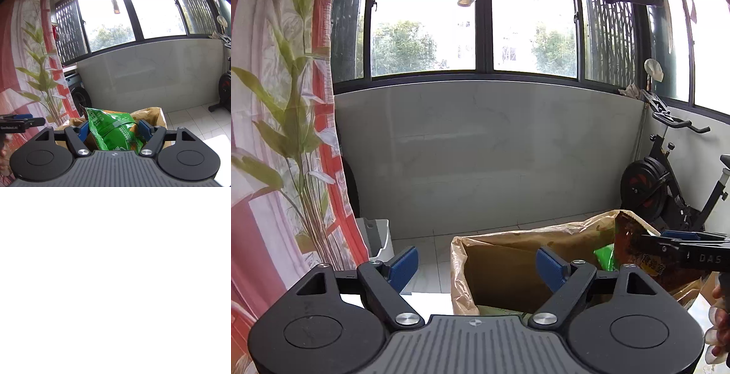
- How far from the camera would you say the green chip bag at pixel (115,129) is?
[1] 17.4 cm
[2] 12.3 cm
[3] 6.1 cm
[4] 8.7 cm
- [2] 12.3 cm
- How far from the camera would you say the surface at (144,34) is?
[1] 123.5 cm
[2] 56.3 cm
- [1] 123.5 cm
- How far from the camera would you say the surface at (192,59) is?
[1] 56.6 cm
[2] 386.2 cm
[3] 203.7 cm
[4] 107.4 cm
- [4] 107.4 cm
- How far from the camera would you say the surface at (158,20) is?
[1] 240.9 cm
[2] 111.1 cm
- [2] 111.1 cm
- How far from the camera would you say the surface at (122,103) is?
[1] 93.1 cm
[2] 57.9 cm
[3] 149.8 cm
[4] 36.0 cm
- [3] 149.8 cm
- How far from the camera would you say the surface at (65,99) is?
[1] 144.8 cm
[2] 75.1 cm
[3] 279.1 cm
[4] 38.9 cm
- [2] 75.1 cm
- For the log: distance between the surface at (136,129) and the green chip bag at pixel (115,129)?
[1] 8.7 cm
[2] 2.7 cm
[3] 1.5 cm
[4] 4.8 cm
- [2] 2.7 cm
- What's the as-the-crow-flies distance from the surface at (192,59) to the surface at (158,20)?
[1] 44.3 cm
[2] 68.9 cm
- [2] 68.9 cm
